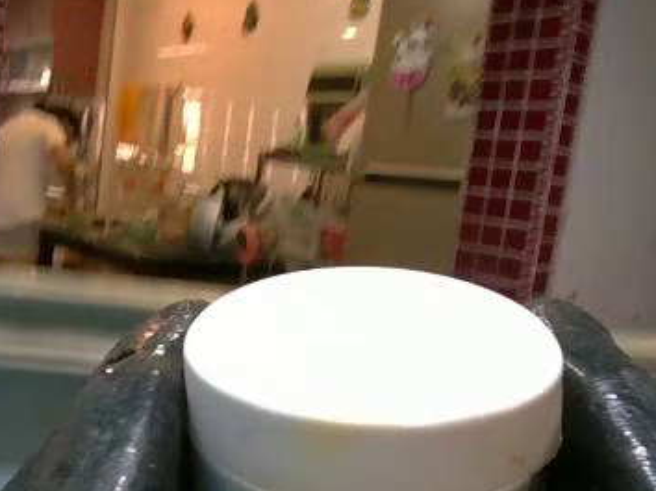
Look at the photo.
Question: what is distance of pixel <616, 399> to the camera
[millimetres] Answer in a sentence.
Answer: Relative to the camera, pixel <616, 399> sits at a depth of 68 millimetres.

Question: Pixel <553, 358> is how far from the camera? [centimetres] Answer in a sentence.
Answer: The camera is separated from pixel <553, 358> by 7.0 centimetres.

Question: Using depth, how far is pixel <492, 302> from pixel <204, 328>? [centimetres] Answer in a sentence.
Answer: The actual distance between pixel <492, 302> and pixel <204, 328> is close to 3.2 centimetres.

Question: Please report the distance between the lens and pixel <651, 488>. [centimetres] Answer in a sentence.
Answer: The distance between the lens and pixel <651, 488> is 6.0 centimetres.

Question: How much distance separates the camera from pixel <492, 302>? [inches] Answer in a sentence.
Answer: Pixel <492, 302> sits 3.3 inches from the camera.

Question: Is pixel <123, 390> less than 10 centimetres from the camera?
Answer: Yes.

